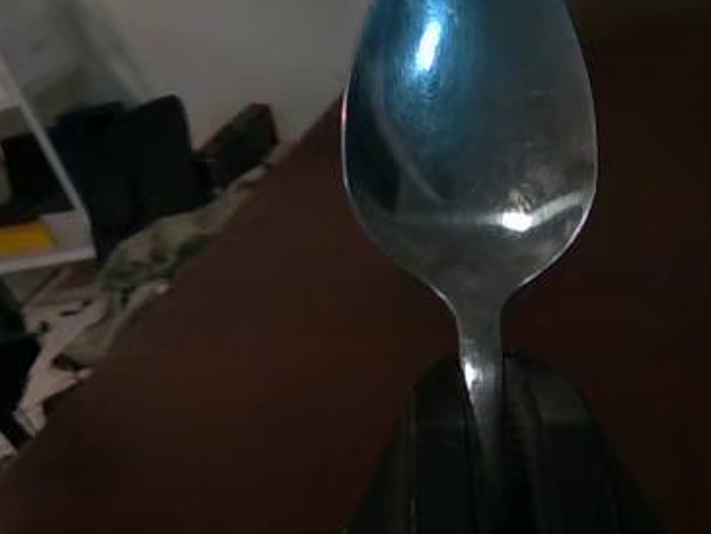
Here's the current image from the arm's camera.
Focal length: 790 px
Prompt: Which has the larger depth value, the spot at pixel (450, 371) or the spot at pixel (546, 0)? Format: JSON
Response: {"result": "spot at pixel (546, 0)"}

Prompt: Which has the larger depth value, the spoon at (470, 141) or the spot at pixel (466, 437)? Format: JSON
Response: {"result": "spoon at (470, 141)"}

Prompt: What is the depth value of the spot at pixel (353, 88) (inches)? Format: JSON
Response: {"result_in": 5.2}

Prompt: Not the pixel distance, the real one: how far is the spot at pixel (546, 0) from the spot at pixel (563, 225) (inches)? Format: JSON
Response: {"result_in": 1.5}

